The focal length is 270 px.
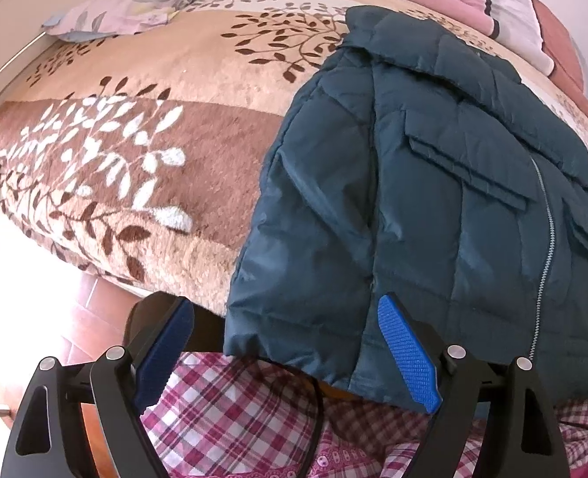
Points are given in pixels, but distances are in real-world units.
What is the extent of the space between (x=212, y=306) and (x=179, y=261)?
40 mm

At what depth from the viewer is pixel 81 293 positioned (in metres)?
0.592

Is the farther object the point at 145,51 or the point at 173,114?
the point at 145,51

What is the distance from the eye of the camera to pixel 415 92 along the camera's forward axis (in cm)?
21.3

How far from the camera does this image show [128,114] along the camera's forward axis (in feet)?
0.749

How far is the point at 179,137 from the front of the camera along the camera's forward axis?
0.218 m

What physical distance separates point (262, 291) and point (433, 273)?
10.7 cm

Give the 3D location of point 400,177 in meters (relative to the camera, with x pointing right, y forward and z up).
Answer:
(0.073, 0.171, 0.042)

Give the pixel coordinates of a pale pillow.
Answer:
(149, 5)

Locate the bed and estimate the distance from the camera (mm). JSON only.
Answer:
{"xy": [123, 177], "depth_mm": 201}

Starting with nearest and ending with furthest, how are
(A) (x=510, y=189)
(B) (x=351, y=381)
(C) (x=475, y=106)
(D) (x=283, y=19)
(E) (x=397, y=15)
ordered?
1. (B) (x=351, y=381)
2. (A) (x=510, y=189)
3. (C) (x=475, y=106)
4. (E) (x=397, y=15)
5. (D) (x=283, y=19)

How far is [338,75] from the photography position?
22.3cm

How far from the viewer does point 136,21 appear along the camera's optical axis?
31.9 centimetres

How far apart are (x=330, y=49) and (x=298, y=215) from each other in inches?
11.79

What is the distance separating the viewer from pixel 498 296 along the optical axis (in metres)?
0.149

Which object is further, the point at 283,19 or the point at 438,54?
the point at 283,19

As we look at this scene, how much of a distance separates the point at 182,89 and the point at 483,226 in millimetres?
318

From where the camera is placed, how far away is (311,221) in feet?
0.504

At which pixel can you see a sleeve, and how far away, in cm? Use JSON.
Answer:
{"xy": [312, 221], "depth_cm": 15.4}

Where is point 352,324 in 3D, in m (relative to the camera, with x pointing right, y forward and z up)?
(0.032, 0.141, -0.047)
